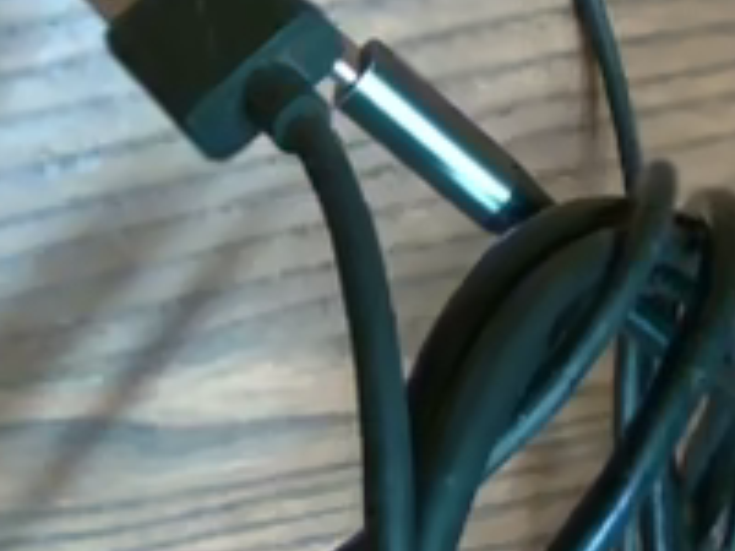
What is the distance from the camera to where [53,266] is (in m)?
0.20

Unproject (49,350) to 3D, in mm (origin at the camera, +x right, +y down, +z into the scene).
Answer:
(-53, 13, 199)

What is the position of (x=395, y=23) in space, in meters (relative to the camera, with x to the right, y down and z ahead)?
(0.005, -0.044, 0.218)

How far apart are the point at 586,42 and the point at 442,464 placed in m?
0.16

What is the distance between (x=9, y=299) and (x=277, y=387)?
49 mm

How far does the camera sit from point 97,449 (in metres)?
0.20

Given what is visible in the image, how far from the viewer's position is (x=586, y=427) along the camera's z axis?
0.799 feet

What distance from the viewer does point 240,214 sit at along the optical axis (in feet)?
0.69

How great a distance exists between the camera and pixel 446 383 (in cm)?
9.5

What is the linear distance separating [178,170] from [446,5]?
0.06 m

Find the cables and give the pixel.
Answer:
(468, 431)

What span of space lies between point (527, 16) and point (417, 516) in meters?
0.16

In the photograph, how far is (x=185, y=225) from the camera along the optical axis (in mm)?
206

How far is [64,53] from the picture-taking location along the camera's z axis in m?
0.20

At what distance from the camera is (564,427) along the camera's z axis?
24.1cm
